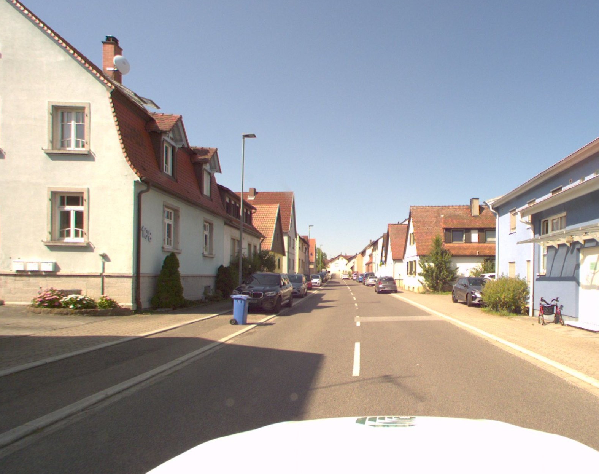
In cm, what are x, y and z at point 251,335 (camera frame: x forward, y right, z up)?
(1021, -119, -264)

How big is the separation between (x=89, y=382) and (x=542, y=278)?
1248cm

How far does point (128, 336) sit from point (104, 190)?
646 cm

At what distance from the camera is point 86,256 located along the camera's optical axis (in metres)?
14.3

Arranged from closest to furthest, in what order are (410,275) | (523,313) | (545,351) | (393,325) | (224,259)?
(545,351), (393,325), (523,313), (224,259), (410,275)

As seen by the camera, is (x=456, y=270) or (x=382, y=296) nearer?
(x=382, y=296)

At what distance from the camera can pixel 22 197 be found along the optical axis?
14.9 m

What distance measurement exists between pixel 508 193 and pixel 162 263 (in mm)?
16085

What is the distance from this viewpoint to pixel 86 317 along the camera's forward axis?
13.0m

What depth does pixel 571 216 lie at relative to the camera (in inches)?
378

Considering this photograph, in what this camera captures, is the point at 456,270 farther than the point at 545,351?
Yes

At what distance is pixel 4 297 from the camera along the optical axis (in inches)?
577

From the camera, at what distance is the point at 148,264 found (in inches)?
592

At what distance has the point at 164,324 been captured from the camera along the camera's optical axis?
11.9 metres

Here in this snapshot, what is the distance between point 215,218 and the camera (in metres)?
21.9

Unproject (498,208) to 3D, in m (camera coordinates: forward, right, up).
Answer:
(20.12, 11.80, 1.78)

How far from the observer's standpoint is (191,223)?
18889mm

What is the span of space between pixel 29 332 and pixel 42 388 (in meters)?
5.51

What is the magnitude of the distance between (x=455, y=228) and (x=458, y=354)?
24813 millimetres

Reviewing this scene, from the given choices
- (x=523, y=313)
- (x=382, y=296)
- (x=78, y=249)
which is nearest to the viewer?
(x=523, y=313)

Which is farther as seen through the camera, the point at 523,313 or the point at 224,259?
the point at 224,259

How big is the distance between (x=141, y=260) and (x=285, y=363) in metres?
9.46

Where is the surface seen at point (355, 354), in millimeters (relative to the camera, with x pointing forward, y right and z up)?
(7150, 1150, -2313)
